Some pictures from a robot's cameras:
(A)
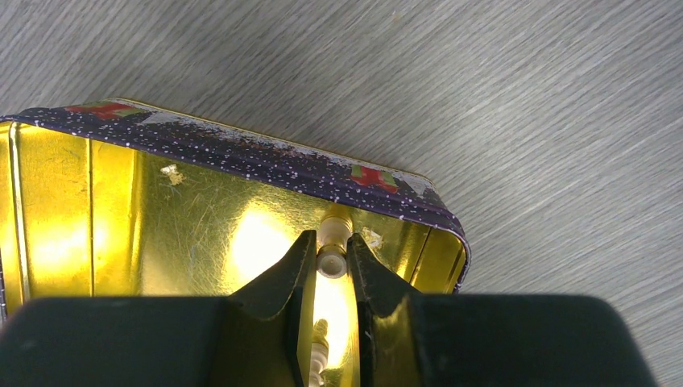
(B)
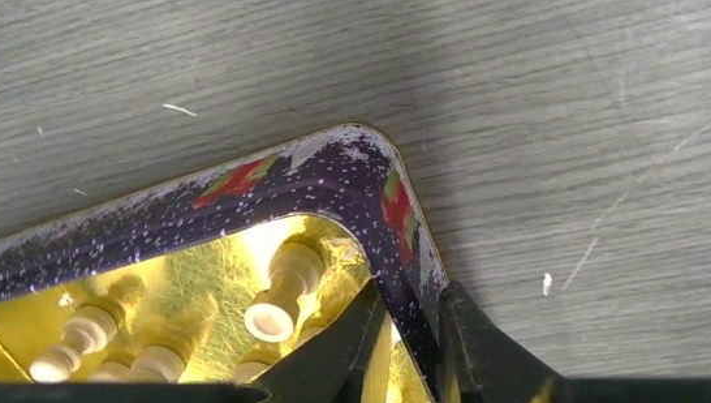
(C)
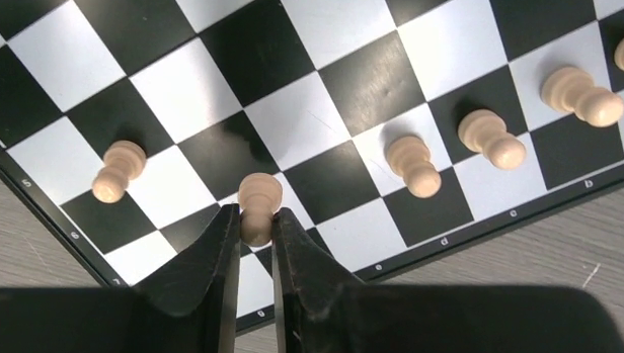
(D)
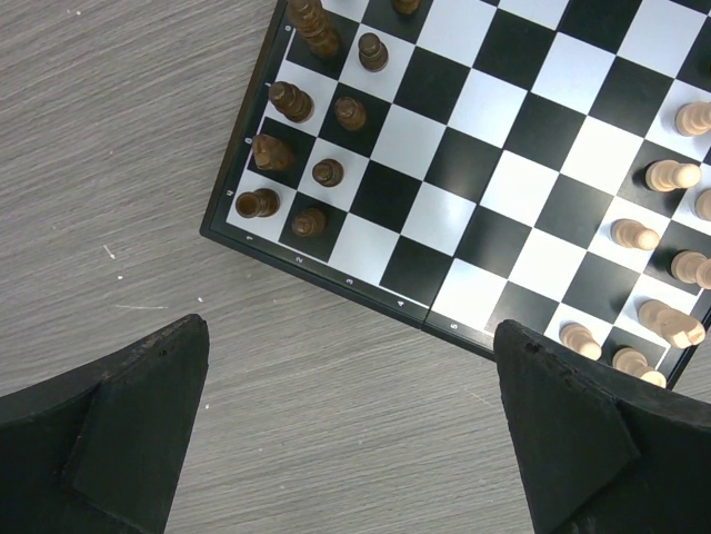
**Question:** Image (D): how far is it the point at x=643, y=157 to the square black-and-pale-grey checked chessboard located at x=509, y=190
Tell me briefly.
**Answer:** Approximately 6.9cm.

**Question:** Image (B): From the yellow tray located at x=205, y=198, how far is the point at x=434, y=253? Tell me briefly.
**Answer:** Roughly 6.6cm in a straight line.

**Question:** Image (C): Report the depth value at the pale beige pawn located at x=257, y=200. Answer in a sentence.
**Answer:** That's 14.6cm.

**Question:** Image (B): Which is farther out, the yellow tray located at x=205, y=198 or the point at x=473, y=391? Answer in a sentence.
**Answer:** I'd go with the yellow tray located at x=205, y=198.

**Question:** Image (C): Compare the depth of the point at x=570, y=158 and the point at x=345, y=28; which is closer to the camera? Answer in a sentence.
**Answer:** The point at x=345, y=28 sits closer.

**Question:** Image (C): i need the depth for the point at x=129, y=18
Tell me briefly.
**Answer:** About 14.6cm.

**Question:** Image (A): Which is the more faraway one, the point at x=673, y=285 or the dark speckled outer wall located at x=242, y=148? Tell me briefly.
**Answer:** Looks like the point at x=673, y=285.

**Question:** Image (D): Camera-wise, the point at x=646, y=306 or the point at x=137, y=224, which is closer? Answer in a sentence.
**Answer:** It looks like the point at x=646, y=306 is nearer.

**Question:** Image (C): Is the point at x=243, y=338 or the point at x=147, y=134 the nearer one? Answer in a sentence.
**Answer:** Pretty sure it's the point at x=147, y=134.

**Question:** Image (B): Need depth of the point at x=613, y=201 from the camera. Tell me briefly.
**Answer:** Approximately 15.7cm.

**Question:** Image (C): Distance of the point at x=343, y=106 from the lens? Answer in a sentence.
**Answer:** I'd say 17.0cm.

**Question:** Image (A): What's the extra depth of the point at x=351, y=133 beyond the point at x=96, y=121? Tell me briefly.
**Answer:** Looks like 4.0cm.

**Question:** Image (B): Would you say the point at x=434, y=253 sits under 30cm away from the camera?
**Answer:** Yes

